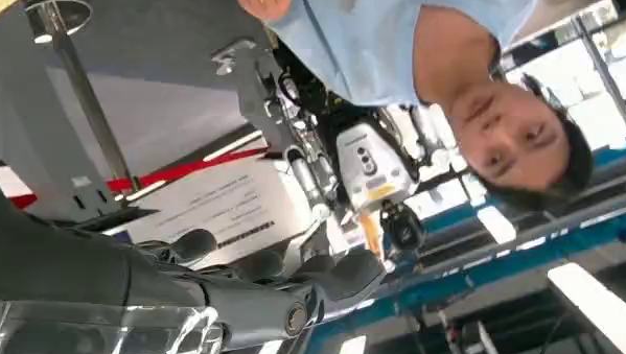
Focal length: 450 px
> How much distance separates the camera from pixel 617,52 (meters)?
The camera is 4.25 metres from pixel 617,52.
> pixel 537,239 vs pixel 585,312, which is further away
Pixel 537,239 is deeper.
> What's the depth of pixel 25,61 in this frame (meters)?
The camera is 1.31 metres from pixel 25,61.
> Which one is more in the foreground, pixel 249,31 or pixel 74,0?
Pixel 74,0 is closer.
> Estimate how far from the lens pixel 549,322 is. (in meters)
Roughly 3.03 metres from the viewpoint.
